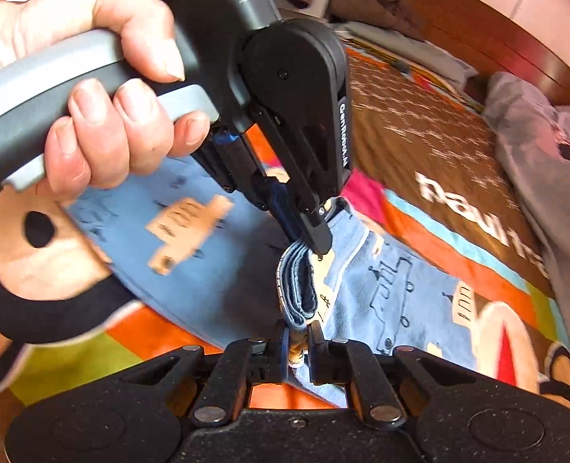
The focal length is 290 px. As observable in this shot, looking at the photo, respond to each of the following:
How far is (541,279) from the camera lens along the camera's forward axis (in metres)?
0.350

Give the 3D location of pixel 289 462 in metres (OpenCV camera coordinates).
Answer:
(0.000, 0.040, 0.041)

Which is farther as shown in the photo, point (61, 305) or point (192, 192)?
point (192, 192)

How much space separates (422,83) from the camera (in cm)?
98.2

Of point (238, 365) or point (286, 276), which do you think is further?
point (286, 276)

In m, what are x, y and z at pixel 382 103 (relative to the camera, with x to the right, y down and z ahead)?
(0.221, -0.300, 0.623)

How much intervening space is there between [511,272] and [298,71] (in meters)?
0.410

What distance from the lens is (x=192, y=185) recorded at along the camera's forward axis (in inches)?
10.45

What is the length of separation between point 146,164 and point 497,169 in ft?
2.492

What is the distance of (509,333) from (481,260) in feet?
0.358

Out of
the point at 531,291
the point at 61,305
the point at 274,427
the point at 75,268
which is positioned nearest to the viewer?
the point at 274,427

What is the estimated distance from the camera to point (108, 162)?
101mm

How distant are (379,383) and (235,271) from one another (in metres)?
0.171

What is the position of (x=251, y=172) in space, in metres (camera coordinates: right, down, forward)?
(-0.021, -0.038, 0.189)

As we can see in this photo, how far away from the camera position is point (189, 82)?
0.404 feet

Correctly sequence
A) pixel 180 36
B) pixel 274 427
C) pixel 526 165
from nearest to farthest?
1. pixel 274 427
2. pixel 180 36
3. pixel 526 165

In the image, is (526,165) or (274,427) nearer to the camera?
(274,427)

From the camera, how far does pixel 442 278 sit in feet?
0.929

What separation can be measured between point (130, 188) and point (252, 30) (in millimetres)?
188

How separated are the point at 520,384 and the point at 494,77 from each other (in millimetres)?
1421

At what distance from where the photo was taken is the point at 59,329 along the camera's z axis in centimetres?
15.1

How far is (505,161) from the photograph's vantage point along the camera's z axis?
599 millimetres

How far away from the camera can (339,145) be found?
134mm
